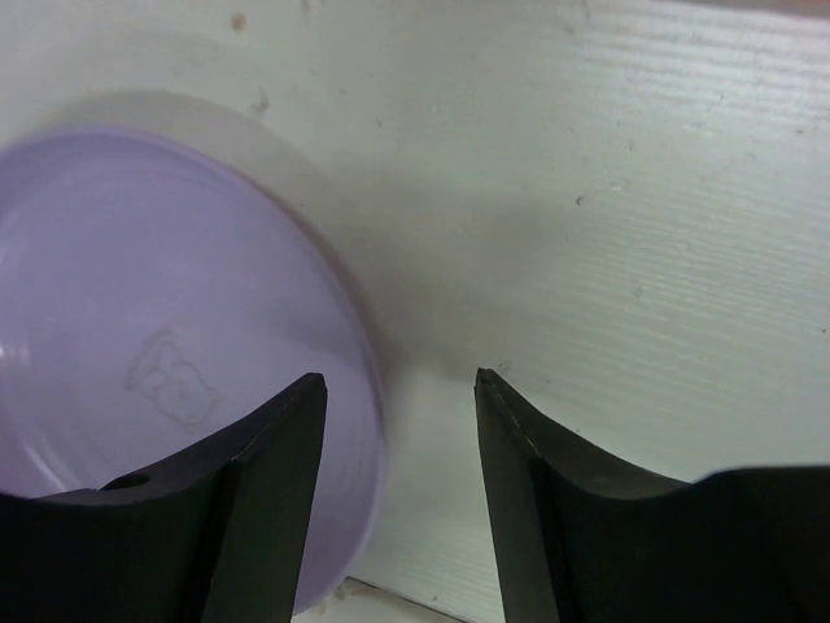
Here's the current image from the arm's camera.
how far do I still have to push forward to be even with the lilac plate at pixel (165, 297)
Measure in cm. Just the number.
5.5
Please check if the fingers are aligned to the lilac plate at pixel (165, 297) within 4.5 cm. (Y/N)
N.
